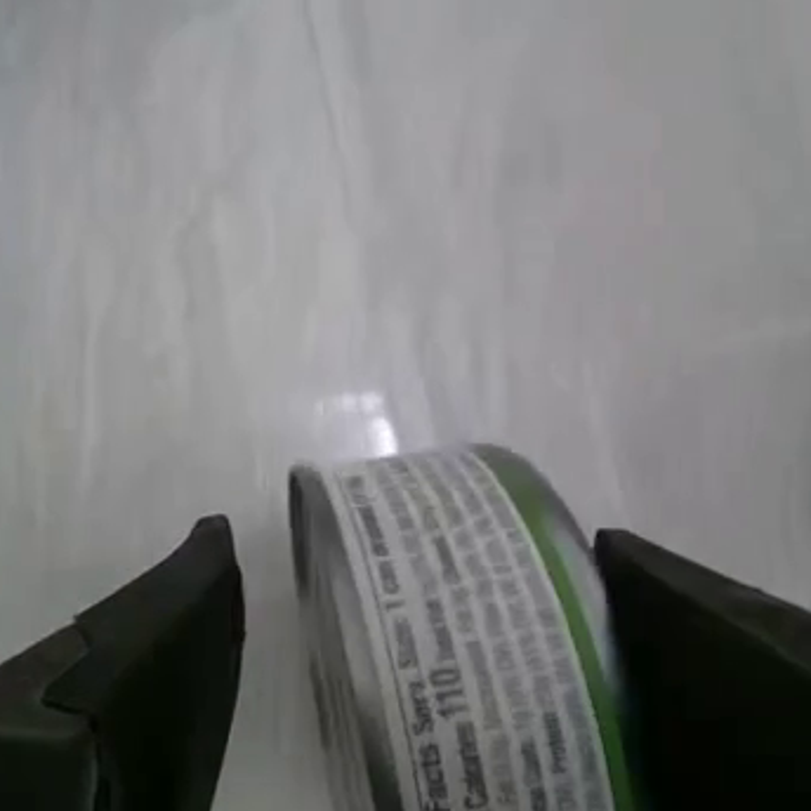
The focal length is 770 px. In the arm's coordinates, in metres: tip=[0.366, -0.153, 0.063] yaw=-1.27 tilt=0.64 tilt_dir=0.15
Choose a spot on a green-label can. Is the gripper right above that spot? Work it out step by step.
Green-label can: at (470, 637)
Where the gripper would land: (424, 559)
Error right in the picture ≈ 0.000 m
Error up in the picture ≈ -0.010 m
Picture right, in the arm's axes = (cos(yaw), sin(yaw)) = (cos(-1.27), sin(-1.27)) = (0.296, -0.955)
Picture up, in the arm's axes = (-sin(yaw), cos(yaw)) = (0.955, 0.296)
Move = error right × picture right + error up × picture up = 0.000 × (0.296, -0.955) + (-0.010) × (0.955, 0.296) = (-0.010, -0.003) m
Goal = tip + move = (0.366, -0.153) + (-0.010, -0.003) = (0.356, -0.156) m
Length of the move = √((-0.010)² + (-0.003)²) = 0.010 m
Lined up (within 0.02 m)? 0.010 < 0.02, so yes
